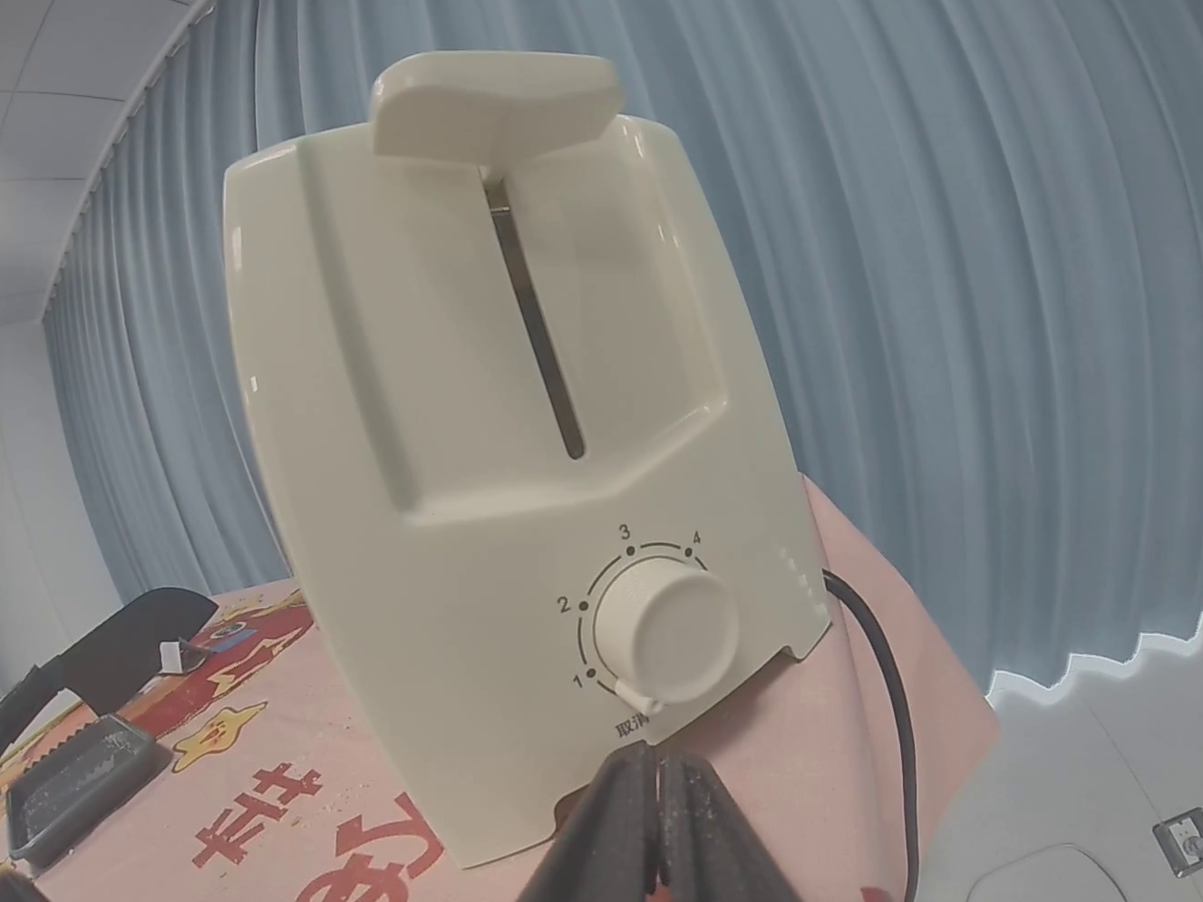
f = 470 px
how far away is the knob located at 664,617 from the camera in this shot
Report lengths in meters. I'd estimate 0.090 meters.
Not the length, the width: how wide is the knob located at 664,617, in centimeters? My estimate is 2.9 centimeters.
